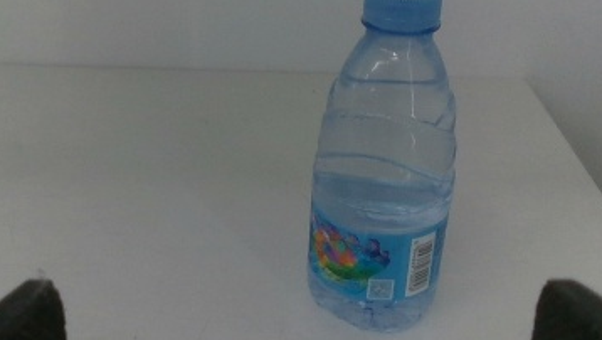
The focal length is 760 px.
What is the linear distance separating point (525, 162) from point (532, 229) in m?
0.087

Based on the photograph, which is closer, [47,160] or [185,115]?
[47,160]

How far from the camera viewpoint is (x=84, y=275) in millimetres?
407

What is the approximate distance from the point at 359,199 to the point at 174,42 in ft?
1.126

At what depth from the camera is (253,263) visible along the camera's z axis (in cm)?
42.8

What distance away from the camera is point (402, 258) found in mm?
351

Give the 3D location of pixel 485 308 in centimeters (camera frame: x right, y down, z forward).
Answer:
(9.5, 7.2, 40.7)

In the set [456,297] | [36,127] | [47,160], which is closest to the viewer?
[456,297]

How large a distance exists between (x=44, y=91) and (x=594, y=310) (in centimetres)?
54.6

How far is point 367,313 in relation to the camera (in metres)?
0.371

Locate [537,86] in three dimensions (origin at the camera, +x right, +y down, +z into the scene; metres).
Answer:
(0.202, -0.072, 0.665)

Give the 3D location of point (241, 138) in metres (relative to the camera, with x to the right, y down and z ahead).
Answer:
(-0.043, -0.023, 0.549)

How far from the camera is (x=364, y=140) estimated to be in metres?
0.331

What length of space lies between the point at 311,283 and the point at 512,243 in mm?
138

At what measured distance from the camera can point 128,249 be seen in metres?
0.429

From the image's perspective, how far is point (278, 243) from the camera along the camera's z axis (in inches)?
17.50

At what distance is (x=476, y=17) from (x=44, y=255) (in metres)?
0.395

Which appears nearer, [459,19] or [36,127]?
[36,127]

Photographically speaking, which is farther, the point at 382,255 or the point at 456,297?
the point at 456,297

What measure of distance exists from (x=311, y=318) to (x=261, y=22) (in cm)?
31.0

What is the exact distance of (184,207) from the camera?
0.469 metres

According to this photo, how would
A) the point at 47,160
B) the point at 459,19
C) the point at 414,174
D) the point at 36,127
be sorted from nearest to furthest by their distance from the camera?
1. the point at 414,174
2. the point at 47,160
3. the point at 36,127
4. the point at 459,19

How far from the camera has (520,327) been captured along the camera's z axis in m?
0.395
